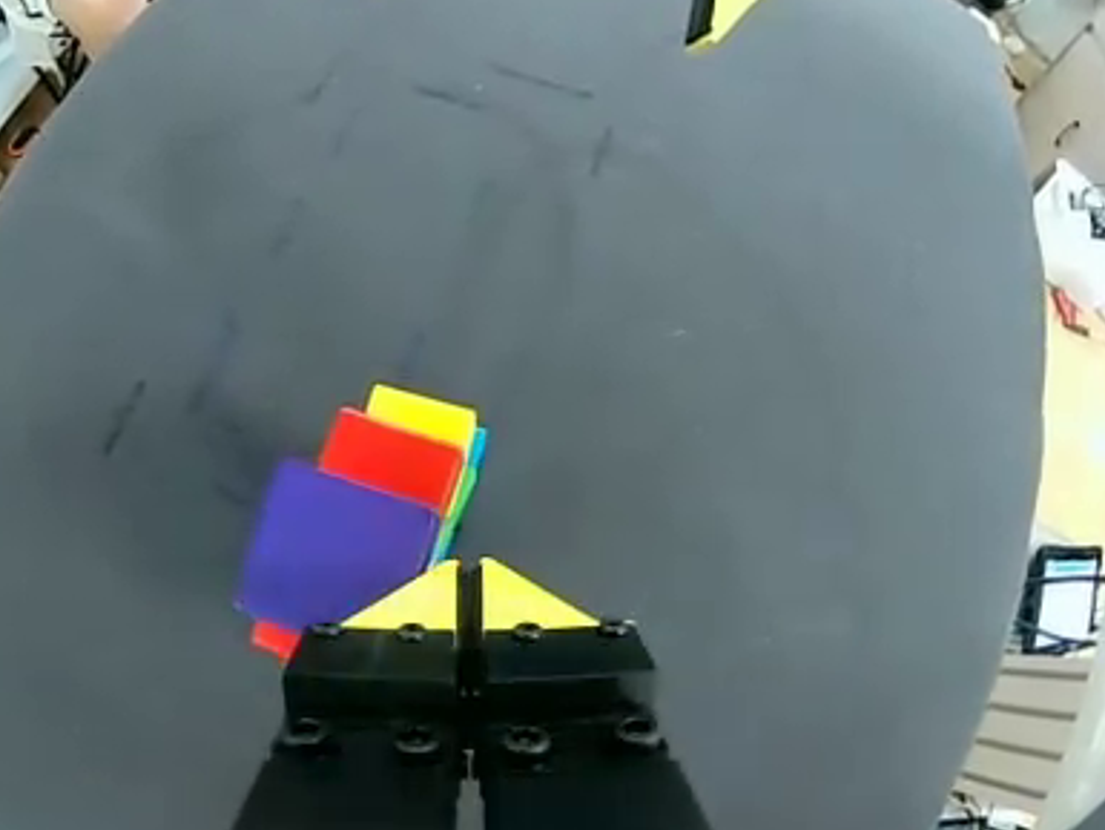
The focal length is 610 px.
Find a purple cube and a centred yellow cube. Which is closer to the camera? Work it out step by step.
Purple cube: at (334, 547), depth ≈ 12.7 cm
Centred yellow cube: at (417, 409), depth ≈ 17.4 cm
Comparison: 12.7 < 17.4
Closer to the camera: purple cube
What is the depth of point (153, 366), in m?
0.265
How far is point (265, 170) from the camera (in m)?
0.302
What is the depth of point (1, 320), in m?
0.272
